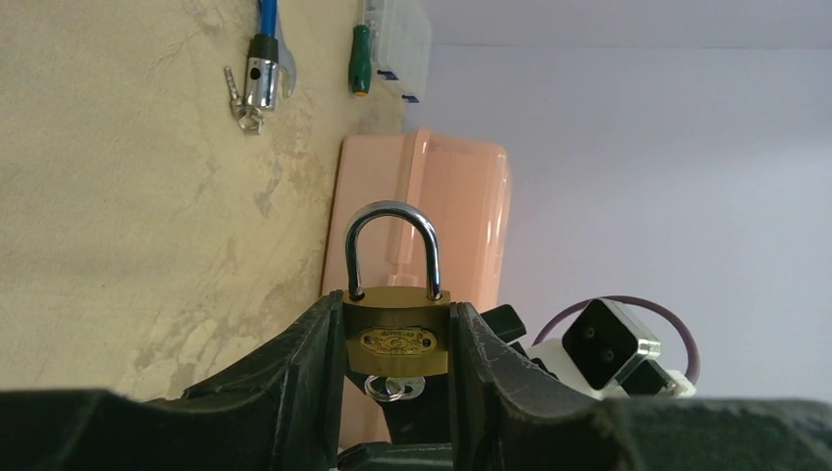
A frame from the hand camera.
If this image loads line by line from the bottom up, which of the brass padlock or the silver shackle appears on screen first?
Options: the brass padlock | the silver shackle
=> the brass padlock
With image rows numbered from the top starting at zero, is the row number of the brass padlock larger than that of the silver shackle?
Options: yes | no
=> yes
